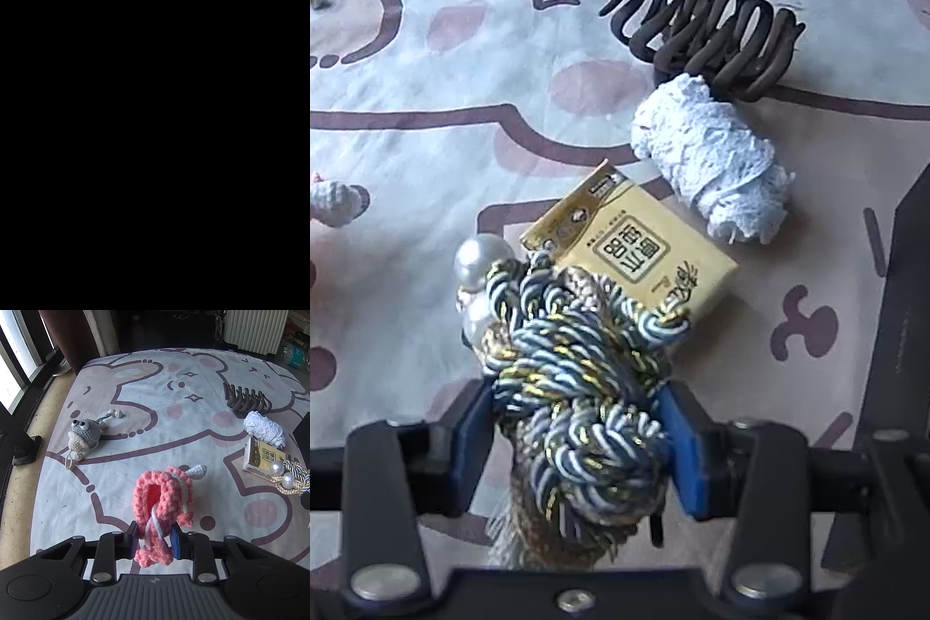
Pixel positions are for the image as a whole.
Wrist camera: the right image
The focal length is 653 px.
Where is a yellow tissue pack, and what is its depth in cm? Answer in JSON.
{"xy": [638, 254], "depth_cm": 25.7}
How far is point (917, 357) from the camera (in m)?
0.20
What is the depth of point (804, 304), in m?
0.27
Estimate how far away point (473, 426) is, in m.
0.11
